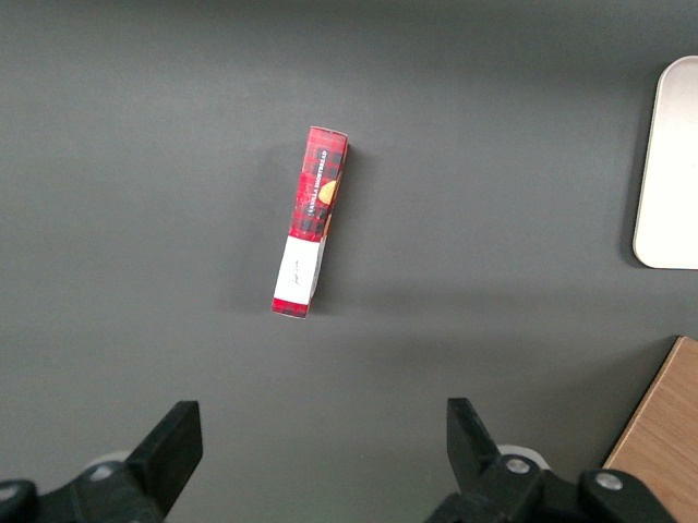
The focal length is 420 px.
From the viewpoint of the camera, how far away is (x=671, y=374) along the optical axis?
0.563 m

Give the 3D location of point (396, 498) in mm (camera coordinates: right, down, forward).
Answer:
(66, 345, 627)

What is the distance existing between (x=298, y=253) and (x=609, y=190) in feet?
1.332

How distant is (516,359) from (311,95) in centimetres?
44.1

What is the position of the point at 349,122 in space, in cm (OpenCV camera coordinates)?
(-0.3, -17.8, 51.8)

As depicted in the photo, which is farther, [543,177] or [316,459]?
[316,459]

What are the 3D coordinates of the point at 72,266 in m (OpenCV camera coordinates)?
(-0.365, -0.001, 0.549)

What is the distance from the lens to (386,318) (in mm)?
568

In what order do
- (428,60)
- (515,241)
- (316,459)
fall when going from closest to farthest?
1. (428,60)
2. (515,241)
3. (316,459)

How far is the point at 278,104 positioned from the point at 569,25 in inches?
14.24

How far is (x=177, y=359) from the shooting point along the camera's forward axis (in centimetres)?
57.7

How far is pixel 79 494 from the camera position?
0.301ft

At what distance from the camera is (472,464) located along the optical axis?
108 mm

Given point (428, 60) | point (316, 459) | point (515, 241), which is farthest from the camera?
point (316, 459)

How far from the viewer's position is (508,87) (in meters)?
0.514

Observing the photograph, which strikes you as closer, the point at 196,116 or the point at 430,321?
the point at 196,116

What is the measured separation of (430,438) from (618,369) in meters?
0.281

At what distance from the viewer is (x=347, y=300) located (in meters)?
0.564

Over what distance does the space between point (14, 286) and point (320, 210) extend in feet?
1.407

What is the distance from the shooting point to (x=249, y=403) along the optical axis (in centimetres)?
59.1

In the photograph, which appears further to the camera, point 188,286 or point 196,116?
point 188,286

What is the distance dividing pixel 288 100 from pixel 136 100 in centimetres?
18.4

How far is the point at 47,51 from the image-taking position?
0.500 metres
